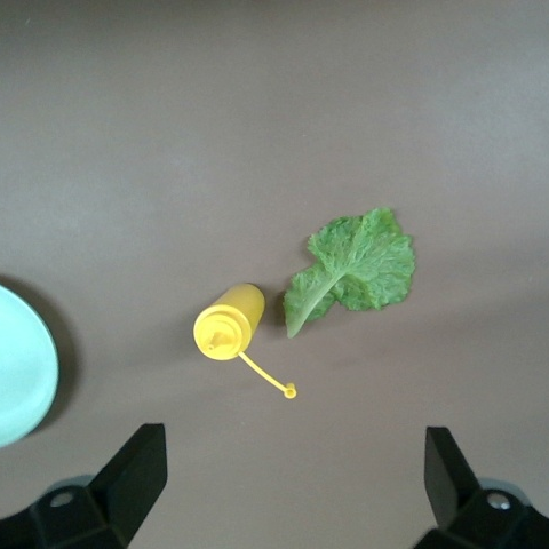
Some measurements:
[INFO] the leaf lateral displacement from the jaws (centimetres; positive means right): 5
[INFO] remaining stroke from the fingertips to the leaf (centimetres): 33
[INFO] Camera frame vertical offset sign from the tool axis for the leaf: up
